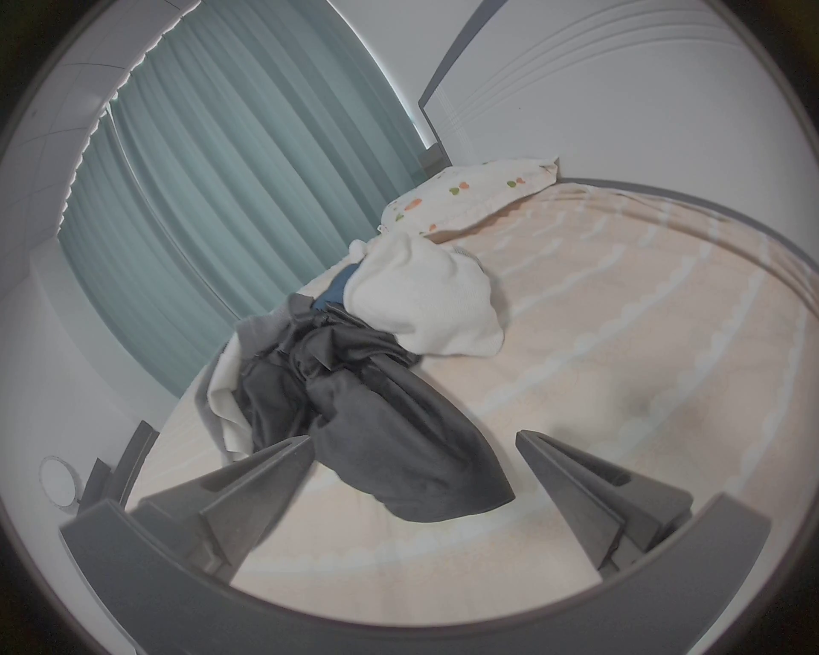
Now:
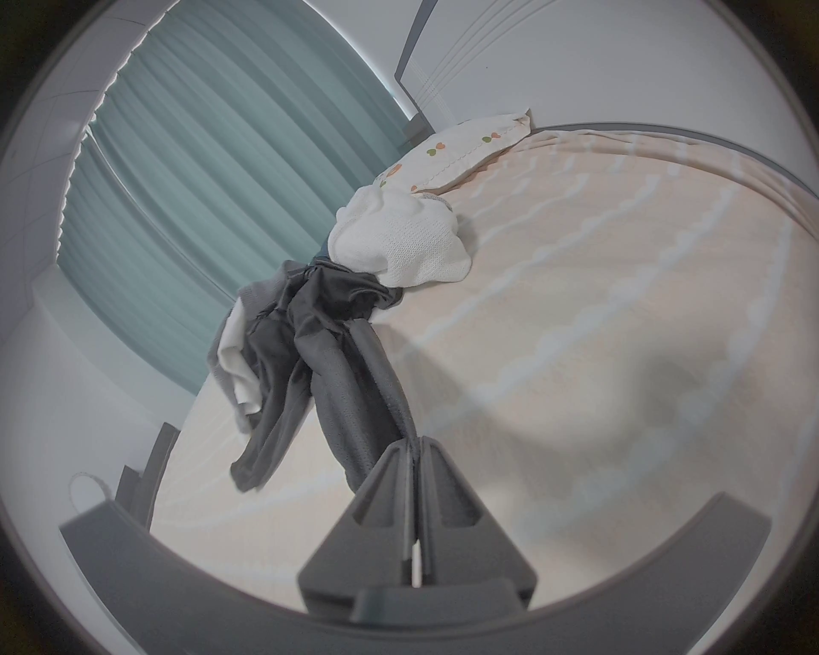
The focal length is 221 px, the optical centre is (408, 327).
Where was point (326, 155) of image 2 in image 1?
[340, 174]
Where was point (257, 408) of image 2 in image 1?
[247, 455]
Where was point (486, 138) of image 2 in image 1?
[511, 183]
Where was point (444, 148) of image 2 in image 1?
[468, 188]
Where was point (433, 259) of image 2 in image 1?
[467, 333]
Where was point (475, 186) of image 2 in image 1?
[498, 235]
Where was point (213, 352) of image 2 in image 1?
[201, 391]
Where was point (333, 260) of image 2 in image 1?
[348, 310]
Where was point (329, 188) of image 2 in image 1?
[338, 207]
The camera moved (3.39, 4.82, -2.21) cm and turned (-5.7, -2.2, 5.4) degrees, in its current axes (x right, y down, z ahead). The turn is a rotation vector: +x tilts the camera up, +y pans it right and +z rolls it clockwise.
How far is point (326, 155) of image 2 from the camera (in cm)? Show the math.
Match in image 1: (340, 174)
Lens distortion: too large to triangulate
Depth ≈ 104.7 cm
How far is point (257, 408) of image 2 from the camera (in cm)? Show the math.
Match in image 1: (247, 455)
Lens distortion: too large to triangulate
Depth ≈ 26.8 cm
